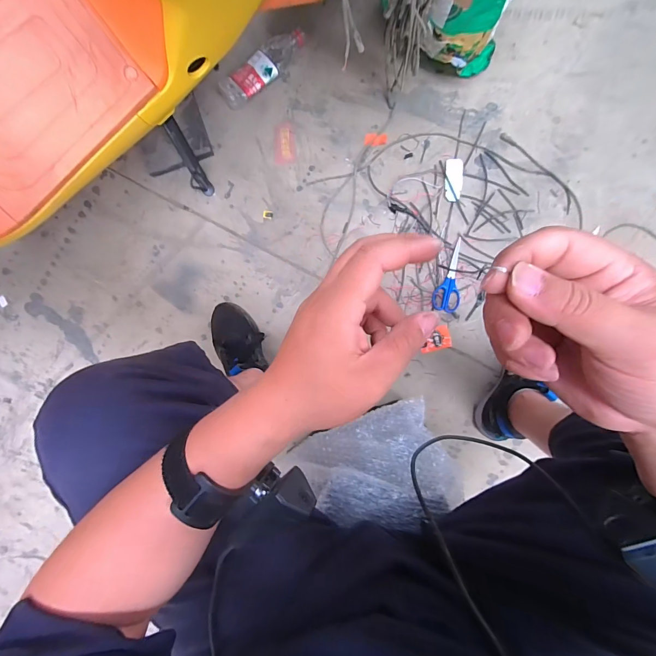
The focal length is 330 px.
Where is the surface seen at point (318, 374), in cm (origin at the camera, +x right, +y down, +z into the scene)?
(-0.5, 2.6, 18.6)

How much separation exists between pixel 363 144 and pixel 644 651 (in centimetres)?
85.4

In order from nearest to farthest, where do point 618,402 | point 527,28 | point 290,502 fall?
point 618,402
point 290,502
point 527,28

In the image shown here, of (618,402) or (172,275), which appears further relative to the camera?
(172,275)

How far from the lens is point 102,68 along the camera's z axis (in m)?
0.523

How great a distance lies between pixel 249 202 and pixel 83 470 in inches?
25.59

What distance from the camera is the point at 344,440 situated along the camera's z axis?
1.809ft

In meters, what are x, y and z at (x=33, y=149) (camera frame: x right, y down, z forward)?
(-0.490, -0.297, 0.554)

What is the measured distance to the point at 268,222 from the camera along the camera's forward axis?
76.5cm

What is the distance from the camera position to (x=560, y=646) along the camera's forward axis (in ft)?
0.960

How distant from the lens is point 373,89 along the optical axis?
754 mm

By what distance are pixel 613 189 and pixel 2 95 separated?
116.1 cm

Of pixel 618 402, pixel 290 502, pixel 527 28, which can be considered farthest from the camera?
pixel 527 28

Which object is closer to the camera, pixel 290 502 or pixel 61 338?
pixel 290 502

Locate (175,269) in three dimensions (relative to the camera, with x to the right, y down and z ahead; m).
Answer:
(-0.360, -0.139, 0.786)

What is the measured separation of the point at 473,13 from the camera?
555 millimetres

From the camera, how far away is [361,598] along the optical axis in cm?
32.5

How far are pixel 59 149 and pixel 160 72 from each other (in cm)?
21.2

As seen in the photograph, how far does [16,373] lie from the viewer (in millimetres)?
795

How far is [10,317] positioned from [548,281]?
42.74 inches

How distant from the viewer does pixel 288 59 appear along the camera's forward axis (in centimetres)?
74.9

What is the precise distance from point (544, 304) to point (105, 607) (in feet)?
1.003
